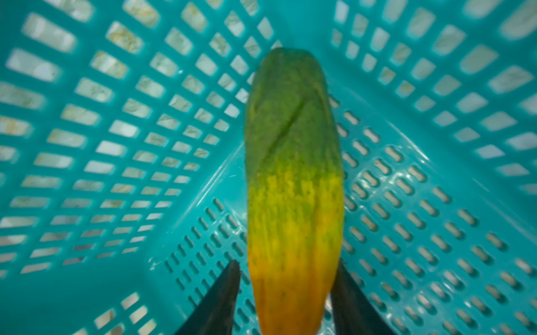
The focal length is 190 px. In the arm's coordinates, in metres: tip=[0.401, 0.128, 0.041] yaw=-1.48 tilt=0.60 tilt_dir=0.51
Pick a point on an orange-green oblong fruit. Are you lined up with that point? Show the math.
Orange-green oblong fruit: at (293, 174)
Spot straight below the gripper: (281, 268)
Offset right in the picture ≈ 0.013 m
Offset up in the picture ≈ 0.045 m
Picture right, in the arm's axes = (cos(yaw), sin(yaw)) = (cos(-1.48), sin(-1.48)) = (0.091, -0.996)
Picture up, in the arm's axes = (-sin(yaw), cos(yaw)) = (0.996, 0.091)
Move = offset right × picture right + offset up × picture up = 0.013 × (0.091, -0.996) + 0.045 × (0.996, 0.091) = (0.046, -0.009) m
New position = tip + move = (0.401, 0.128) + (0.046, -0.009) = (0.447, 0.119) m
Distance to move = √(0.046² + (-0.009)²) = 0.047 m
Lined up (within 0.02 m)? 0.047 ≥ 0.02, so no
